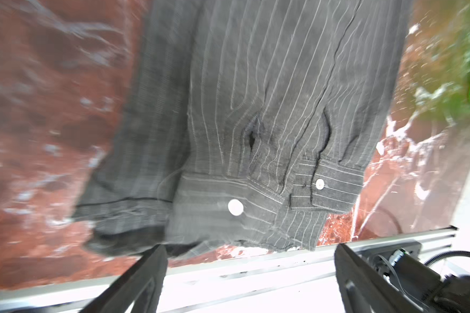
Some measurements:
<question>If this picture were projected onto a screen, which side would the buttoned cuff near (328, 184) be on for the audience in front: right or left?</question>
<answer>Right.</answer>
<question>A person stands in front of the camera, facing it. Which of their hands, right or left, is farther from the buttoned cuff?</question>
<answer>Right.</answer>
